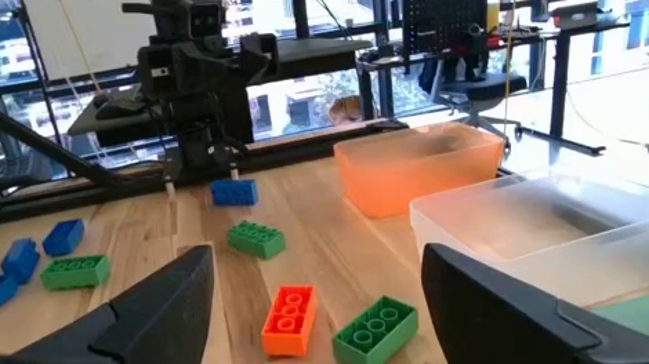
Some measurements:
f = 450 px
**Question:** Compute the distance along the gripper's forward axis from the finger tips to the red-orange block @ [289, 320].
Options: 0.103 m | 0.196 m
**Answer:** 0.196 m

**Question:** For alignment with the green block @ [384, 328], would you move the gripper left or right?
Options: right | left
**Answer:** right

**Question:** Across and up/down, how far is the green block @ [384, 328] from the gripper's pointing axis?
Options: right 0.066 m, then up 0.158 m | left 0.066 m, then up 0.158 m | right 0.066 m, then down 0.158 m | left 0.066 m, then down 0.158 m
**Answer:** right 0.066 m, then down 0.158 m

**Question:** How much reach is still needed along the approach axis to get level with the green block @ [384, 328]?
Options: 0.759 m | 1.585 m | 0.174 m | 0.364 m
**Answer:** 0.174 m

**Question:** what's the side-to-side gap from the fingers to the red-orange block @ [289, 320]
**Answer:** Left 0.003 m.

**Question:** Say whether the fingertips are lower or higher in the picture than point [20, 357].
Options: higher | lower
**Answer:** higher

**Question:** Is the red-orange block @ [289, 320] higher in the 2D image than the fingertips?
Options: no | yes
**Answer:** no

